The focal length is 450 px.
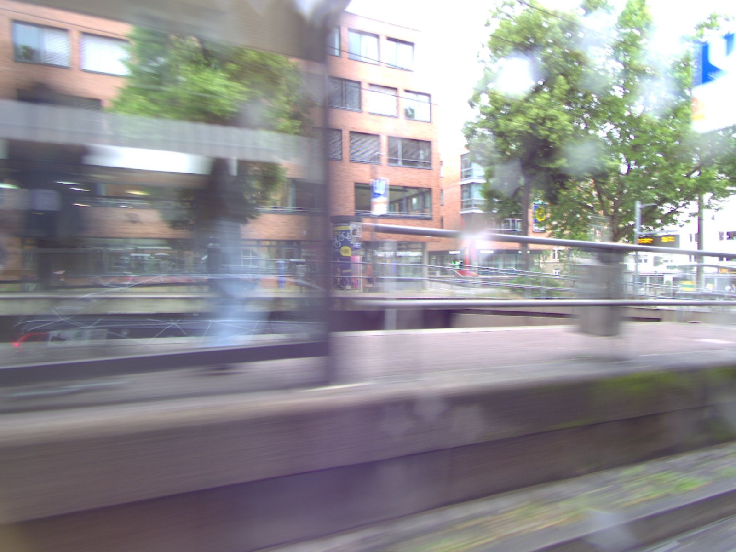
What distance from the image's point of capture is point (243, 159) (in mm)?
2300

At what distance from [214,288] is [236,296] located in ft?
0.49

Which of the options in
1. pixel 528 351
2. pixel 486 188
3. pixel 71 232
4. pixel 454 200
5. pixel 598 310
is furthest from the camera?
pixel 454 200

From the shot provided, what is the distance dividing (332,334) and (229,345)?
0.79 meters

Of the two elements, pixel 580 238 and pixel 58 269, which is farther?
pixel 580 238

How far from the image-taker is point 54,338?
7.30 feet

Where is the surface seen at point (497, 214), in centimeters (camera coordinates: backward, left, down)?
(-2433, -708, -320)

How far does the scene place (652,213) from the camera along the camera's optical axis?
27.0 m

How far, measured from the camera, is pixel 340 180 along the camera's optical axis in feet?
8.16

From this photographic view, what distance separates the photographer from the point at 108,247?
86.7 inches

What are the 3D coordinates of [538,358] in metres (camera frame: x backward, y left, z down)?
(-3.99, -1.53, 0.71)

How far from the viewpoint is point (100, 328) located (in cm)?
241

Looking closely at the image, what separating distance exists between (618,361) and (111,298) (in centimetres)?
349

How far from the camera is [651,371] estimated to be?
3408mm

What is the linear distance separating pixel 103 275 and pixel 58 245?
277mm

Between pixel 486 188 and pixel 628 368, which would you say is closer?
pixel 628 368

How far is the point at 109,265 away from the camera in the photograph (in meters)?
2.23

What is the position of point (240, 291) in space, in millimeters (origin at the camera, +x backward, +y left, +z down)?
(-2970, 821, 100)

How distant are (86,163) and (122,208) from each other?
25 centimetres

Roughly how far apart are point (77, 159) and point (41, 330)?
82 centimetres

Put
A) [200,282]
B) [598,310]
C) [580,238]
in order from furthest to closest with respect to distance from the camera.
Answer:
1. [580,238]
2. [598,310]
3. [200,282]

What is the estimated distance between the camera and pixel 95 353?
95.1 inches

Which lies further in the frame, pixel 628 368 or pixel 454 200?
pixel 454 200
